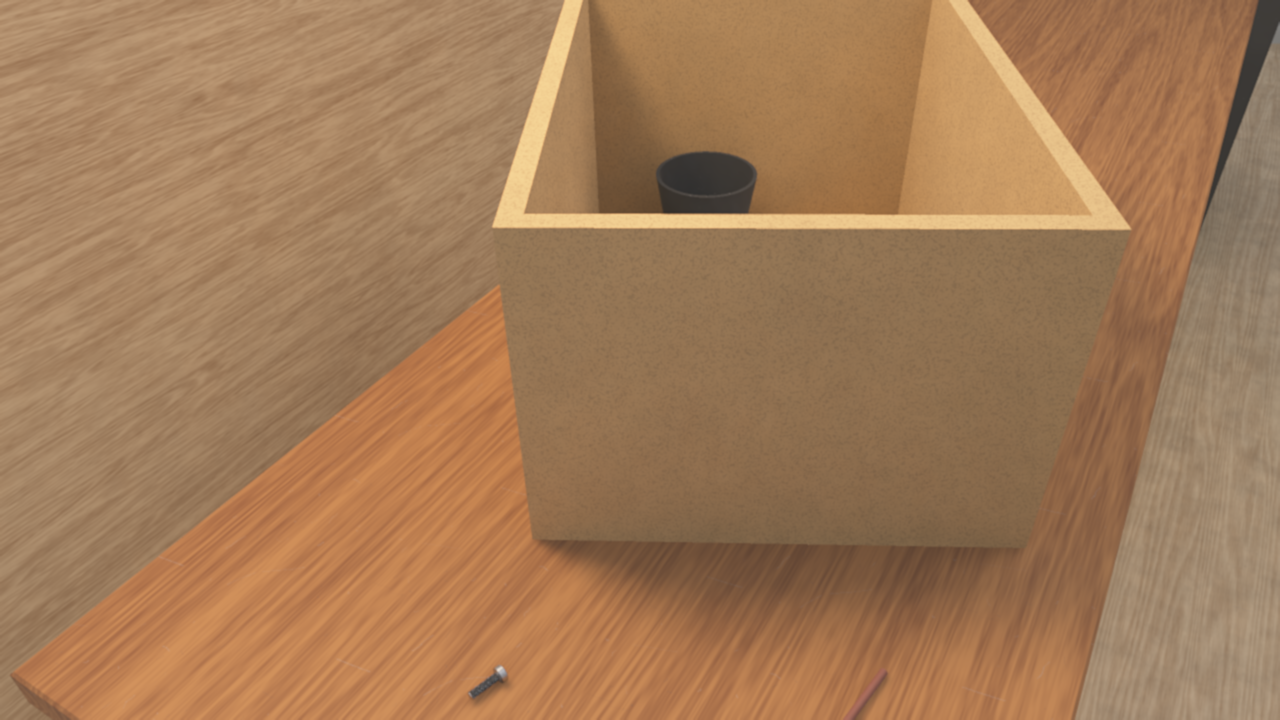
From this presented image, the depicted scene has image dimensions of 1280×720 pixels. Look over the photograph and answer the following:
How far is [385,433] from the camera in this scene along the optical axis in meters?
0.680

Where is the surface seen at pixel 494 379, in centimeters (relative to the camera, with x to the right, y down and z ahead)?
(-10.9, 1.5, 72.5)

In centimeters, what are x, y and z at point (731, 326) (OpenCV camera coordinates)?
(4.7, -1.7, 49.5)

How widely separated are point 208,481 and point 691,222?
0.618m

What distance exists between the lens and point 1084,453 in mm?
650

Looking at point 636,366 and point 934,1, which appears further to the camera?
point 934,1

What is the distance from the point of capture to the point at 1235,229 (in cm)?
262.1

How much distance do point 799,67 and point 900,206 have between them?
16.2 cm

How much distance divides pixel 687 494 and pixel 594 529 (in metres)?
0.064

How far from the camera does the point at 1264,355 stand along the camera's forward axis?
2182mm

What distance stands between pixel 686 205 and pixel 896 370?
0.321 metres

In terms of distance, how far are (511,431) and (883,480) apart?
0.261 meters

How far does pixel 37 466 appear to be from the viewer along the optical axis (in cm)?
73.2

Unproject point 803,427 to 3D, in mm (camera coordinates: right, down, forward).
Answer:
(90, 37, 534)

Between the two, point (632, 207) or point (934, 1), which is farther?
point (632, 207)

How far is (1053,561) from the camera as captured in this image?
1.893ft

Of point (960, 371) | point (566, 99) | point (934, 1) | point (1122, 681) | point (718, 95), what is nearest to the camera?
point (960, 371)

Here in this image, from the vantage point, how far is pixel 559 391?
52.5 cm

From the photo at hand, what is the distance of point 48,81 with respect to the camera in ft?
2.151

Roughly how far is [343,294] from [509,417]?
1.169 ft

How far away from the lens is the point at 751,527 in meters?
0.584

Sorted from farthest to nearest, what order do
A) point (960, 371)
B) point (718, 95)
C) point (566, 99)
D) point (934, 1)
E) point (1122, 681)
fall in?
point (1122, 681)
point (718, 95)
point (934, 1)
point (566, 99)
point (960, 371)

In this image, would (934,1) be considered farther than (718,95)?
No
